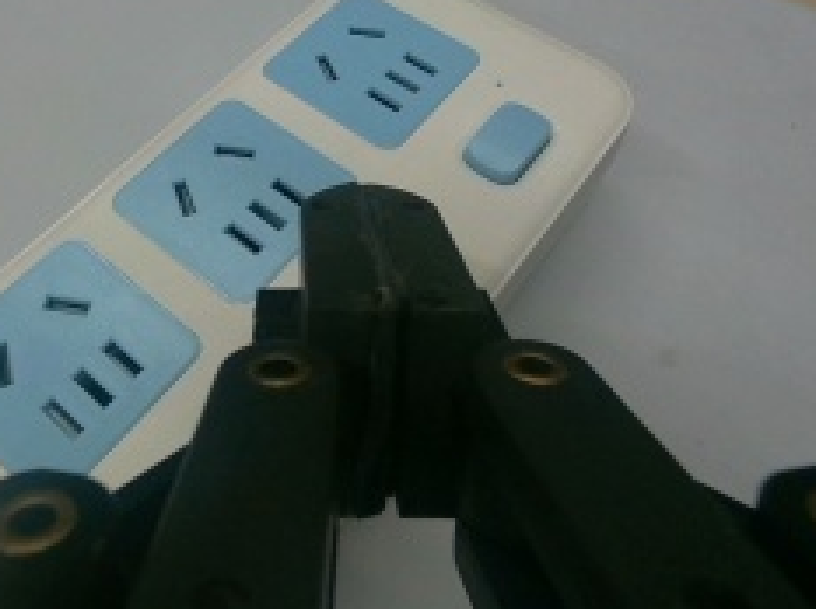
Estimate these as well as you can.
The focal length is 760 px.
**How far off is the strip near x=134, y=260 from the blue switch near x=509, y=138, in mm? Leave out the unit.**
74

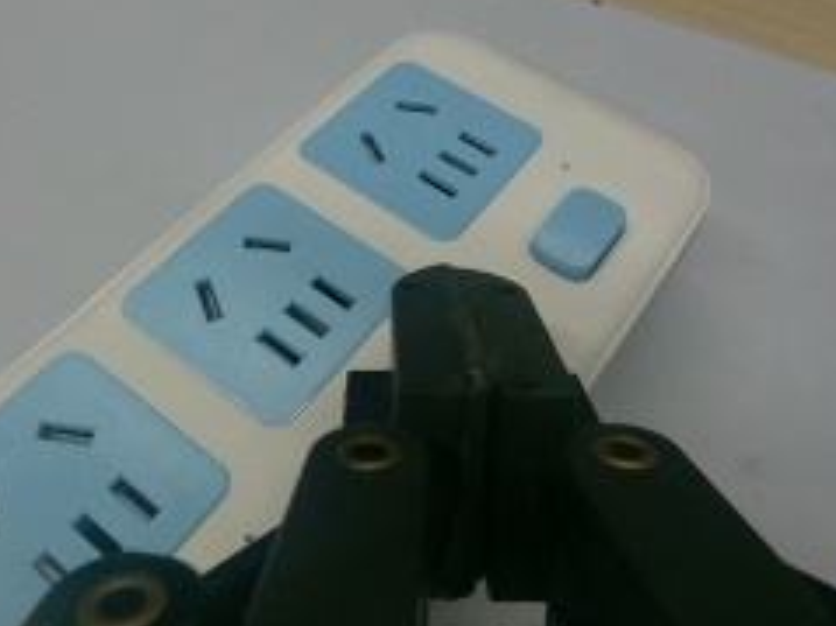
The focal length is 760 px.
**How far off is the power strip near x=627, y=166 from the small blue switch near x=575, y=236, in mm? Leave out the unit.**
22

